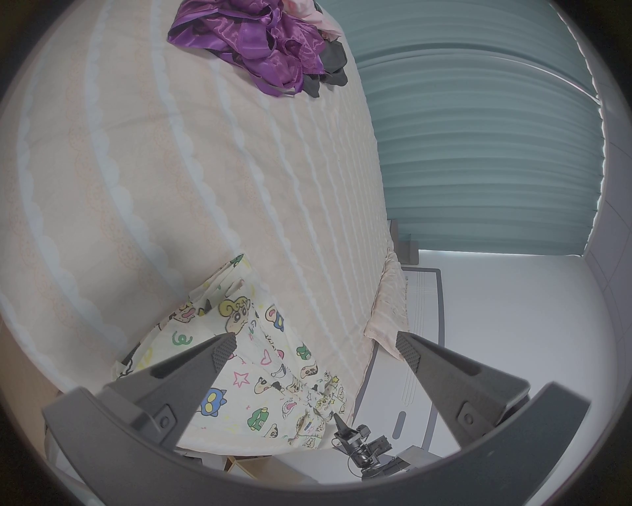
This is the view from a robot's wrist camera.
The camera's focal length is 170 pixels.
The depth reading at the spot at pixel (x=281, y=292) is 0.262 m.
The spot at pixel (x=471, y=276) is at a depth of 1.161 m.
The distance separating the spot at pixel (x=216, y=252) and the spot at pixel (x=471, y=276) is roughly 1.789 m.
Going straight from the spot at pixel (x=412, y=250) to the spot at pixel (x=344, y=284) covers 1.413 m.
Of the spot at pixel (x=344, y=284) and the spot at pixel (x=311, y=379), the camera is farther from the spot at pixel (x=344, y=284).
